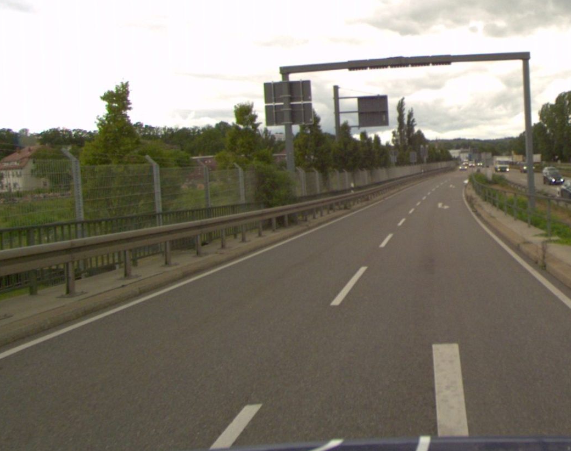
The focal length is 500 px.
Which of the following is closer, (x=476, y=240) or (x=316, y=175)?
(x=476, y=240)

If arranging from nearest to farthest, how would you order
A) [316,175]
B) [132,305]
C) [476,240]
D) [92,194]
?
[132,305] → [92,194] → [476,240] → [316,175]

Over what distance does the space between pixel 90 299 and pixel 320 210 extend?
17447 millimetres

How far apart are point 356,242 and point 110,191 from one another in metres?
6.34

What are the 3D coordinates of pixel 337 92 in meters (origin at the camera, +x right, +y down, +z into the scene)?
(4.26, -10.36, 39.07)

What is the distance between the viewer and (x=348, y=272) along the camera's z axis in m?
9.98

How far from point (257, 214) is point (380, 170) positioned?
1273 inches

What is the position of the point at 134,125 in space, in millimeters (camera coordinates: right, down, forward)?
(-3476, -2518, 13722)

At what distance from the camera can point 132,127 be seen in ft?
44.8

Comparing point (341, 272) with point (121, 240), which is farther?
point (121, 240)

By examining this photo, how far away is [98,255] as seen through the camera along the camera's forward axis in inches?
351

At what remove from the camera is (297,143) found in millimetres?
27833

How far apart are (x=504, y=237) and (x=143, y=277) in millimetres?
8918

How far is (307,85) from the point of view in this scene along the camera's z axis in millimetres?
23551

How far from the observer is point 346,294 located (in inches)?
318

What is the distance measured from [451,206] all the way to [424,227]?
11.9 m

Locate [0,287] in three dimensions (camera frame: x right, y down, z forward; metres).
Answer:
(-3.17, 0.69, 7.15)

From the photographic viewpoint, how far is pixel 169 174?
13625 mm

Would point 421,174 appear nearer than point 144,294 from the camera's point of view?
No

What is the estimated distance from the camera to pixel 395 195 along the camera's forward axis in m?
40.9

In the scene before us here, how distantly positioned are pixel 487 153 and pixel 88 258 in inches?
2164

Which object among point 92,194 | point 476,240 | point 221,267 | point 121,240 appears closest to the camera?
point 121,240

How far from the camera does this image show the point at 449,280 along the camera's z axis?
864cm
